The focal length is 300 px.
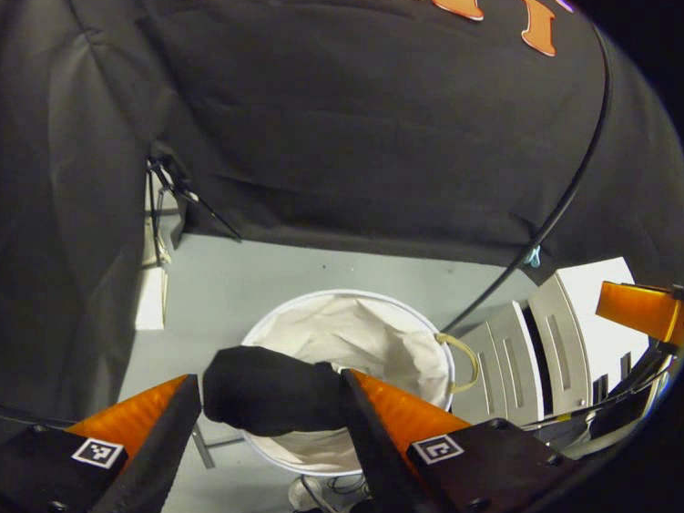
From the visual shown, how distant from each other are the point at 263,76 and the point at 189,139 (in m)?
0.345

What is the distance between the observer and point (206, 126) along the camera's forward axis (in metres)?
0.729

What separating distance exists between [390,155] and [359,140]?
10.9 cm

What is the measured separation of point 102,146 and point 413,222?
109.4cm

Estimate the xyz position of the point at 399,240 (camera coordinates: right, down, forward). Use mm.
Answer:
(246, -76, 1218)

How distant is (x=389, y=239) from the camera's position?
3.987 feet

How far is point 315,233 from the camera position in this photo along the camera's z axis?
3.893ft

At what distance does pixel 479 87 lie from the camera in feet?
1.934

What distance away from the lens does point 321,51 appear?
0.542 metres

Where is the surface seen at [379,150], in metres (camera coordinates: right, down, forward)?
(0.126, -0.352, 0.817)

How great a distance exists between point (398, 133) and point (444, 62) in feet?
0.933

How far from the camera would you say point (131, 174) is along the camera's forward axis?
0.693 m

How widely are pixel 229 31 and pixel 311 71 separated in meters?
0.243

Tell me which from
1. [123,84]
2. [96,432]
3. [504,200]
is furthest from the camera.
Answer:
[504,200]

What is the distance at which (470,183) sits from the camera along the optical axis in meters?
0.901

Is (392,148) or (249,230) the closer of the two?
(392,148)

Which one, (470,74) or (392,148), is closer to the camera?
(470,74)

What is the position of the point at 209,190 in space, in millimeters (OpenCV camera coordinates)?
(-479, -278, 961)

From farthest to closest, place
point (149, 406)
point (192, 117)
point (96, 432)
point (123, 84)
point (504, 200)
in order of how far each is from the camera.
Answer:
point (504, 200) → point (192, 117) → point (123, 84) → point (149, 406) → point (96, 432)

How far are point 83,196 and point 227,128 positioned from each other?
0.481 metres

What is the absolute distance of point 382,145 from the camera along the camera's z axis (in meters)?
0.798

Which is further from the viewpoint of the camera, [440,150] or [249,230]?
[249,230]

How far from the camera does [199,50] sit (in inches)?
19.73
